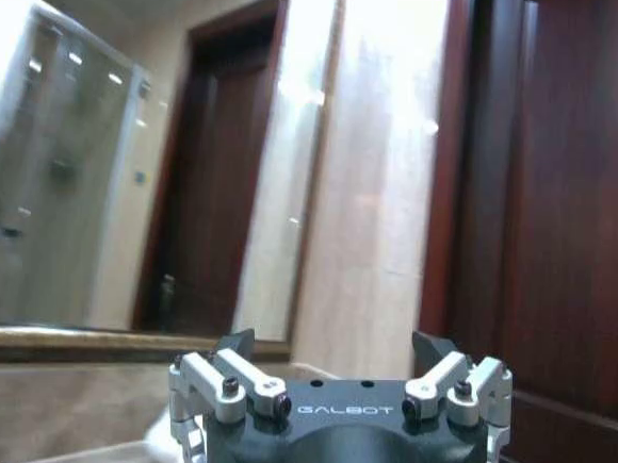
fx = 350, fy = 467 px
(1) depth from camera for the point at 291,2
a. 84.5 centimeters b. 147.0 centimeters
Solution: b
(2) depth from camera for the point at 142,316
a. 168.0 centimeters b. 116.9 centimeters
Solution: a
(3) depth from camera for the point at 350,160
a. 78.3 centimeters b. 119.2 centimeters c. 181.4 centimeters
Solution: b
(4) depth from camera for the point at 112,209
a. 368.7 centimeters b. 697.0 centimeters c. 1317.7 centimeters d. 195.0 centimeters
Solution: d
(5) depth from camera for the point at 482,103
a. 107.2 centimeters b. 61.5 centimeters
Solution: a
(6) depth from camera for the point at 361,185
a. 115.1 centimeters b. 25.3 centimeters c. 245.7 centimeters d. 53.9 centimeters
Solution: a
